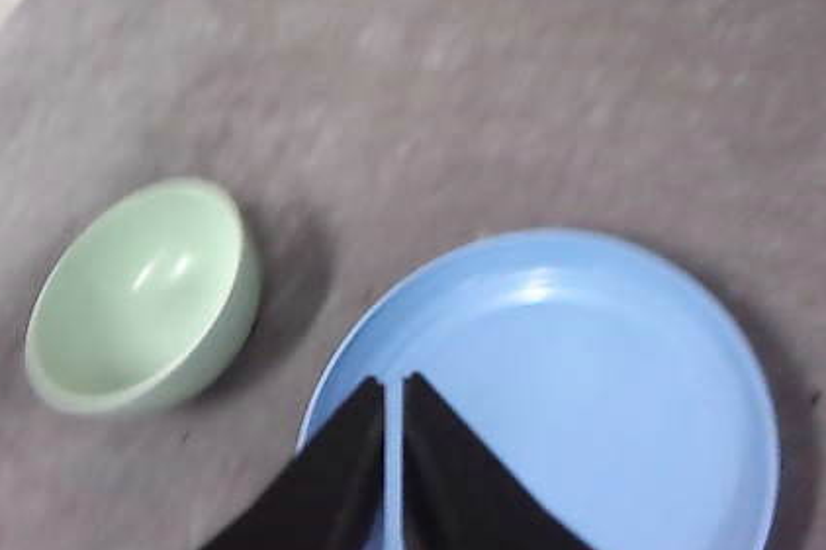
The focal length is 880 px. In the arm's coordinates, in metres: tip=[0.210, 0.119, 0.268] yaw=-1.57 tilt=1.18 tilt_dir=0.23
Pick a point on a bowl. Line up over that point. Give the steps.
Bowl: pixel (143, 294)
Spot straight below the gripper: below the picture
Error right in the picture ≈ -0.285 m
Error up in the picture ≈ 0.256 m
Picture right, in the arm's axes = (cos(yaw), sin(yaw)) = (cos(-1.57), sin(-1.57)) = (0.001, -1.000)
Picture up, in the arm's axes = (-sin(yaw), cos(yaw)) = (1.000, 0.001)
Move = error right × picture right + error up × picture up = -0.285 × (0.001, -1.000) + 0.256 × (1.000, 0.001) = (0.256, 0.285) m
Target = tip + move = (0.210, 0.119) + (0.256, 0.285) = (0.466, 0.404) m
Length of the move = √(0.256² + 0.285²) = 0.383 m
Lined up before the move (within 0.02 m)? 0.383 ≥ 0.02, so no
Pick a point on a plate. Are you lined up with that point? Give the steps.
Plate: pixel (570, 412)
Spot straight below the gripper: below the picture
Error right in the picture ≈ -0.041 m
Error up in the picture ≈ 0.125 m
Picture right, in the arm's axes = (cos(yaw), sin(yaw)) = (cos(-1.57), sin(-1.57)) = (0.001, -1.000)
Picture up, in the arm's axes = (-sin(yaw), cos(yaw)) = (1.000, 0.001)
Move = error right × picture right + error up × picture up = -0.041 × (0.001, -1.000) + 0.125 × (1.000, 0.001) = (0.125, 0.041) m
Target = tip + move = (0.210, 0.119) + (0.125, 0.041) = (0.335, 0.160) m
Length of the move = √(0.125² + 0.041²) = 0.132 m
Lined up (within 0.02 m)? 0.132 ≥ 0.02, so no
